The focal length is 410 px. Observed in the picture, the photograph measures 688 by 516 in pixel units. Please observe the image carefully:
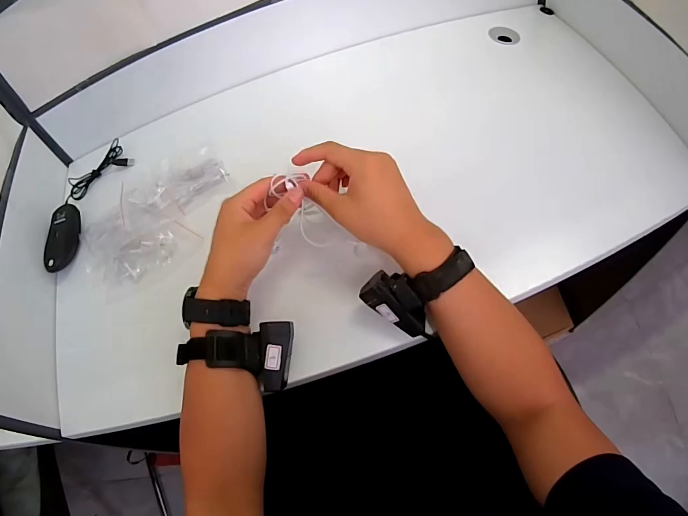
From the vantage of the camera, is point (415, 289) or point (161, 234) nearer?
point (415, 289)

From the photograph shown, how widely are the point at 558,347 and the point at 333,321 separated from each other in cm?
95.1

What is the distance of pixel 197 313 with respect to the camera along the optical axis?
369 mm

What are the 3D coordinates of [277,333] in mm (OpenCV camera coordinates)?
(-63, 73, 385)

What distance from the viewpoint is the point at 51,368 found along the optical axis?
436 mm

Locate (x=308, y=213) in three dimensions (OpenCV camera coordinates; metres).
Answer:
(-0.043, -0.055, 0.497)

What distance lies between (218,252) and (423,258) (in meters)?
0.194

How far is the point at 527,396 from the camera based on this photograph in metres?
0.343

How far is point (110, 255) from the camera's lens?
487 millimetres

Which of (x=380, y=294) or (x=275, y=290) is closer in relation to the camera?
(x=380, y=294)

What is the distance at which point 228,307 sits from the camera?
0.364m

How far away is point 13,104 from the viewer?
470 millimetres

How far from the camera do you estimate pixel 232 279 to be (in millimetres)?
369

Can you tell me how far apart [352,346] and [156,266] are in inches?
10.29

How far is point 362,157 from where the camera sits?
0.365 meters

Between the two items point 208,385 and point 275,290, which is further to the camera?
point 275,290

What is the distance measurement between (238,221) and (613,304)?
49.92 inches

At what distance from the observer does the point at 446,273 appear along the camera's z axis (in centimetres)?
36.0

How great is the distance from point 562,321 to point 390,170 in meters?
0.976

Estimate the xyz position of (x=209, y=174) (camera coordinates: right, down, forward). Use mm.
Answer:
(-182, -113, 526)

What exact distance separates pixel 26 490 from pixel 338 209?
0.903 m
